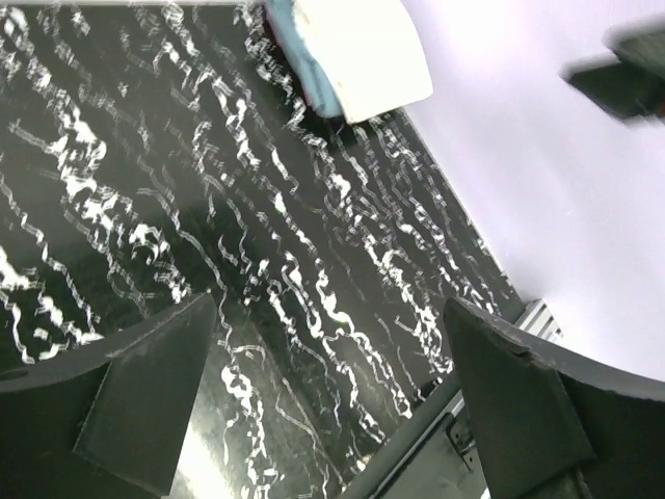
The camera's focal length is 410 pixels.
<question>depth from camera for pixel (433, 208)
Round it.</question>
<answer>Roughly 77 centimetres.</answer>
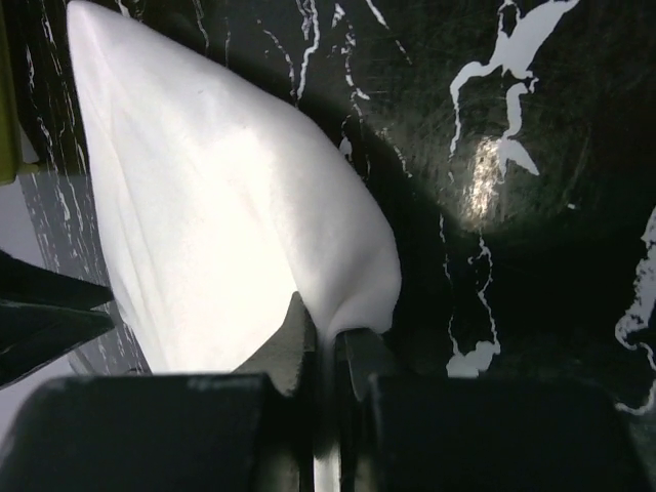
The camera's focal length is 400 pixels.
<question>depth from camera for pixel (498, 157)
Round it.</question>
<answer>Roughly 10 centimetres.</answer>
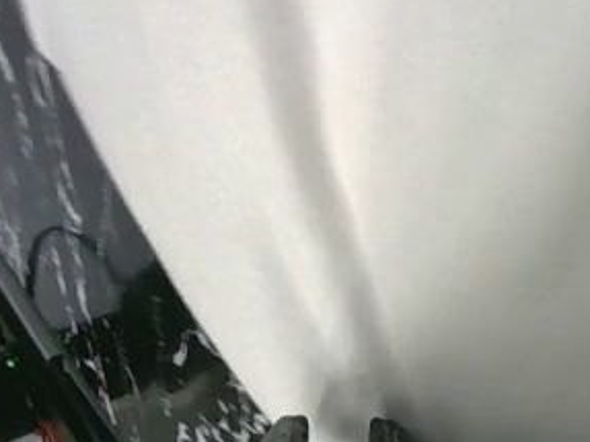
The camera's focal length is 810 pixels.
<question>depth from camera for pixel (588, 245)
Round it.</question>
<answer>Roughly 10 centimetres.</answer>
